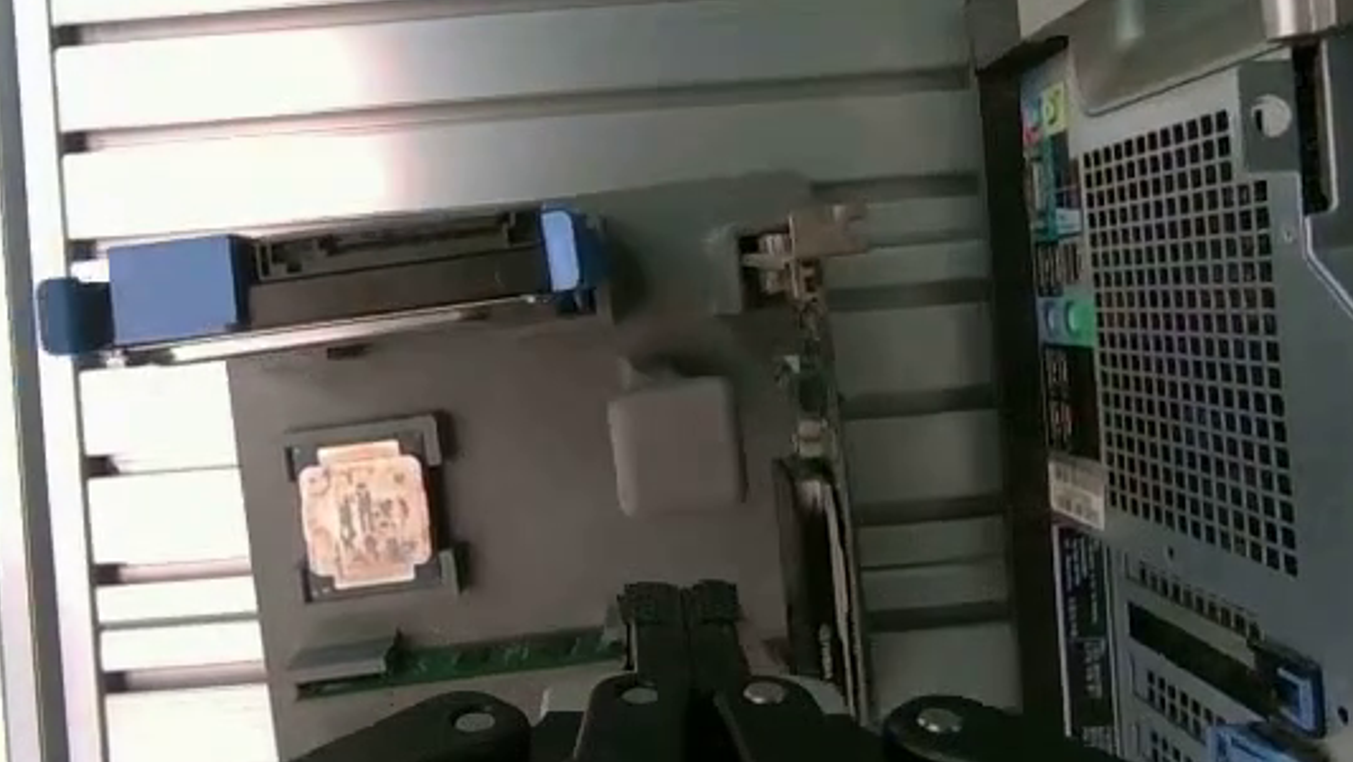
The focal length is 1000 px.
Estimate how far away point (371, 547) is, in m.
0.345
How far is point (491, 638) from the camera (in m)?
0.358
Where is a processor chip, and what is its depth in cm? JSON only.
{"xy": [366, 506], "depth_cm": 34.5}
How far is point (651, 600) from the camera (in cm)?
13.9
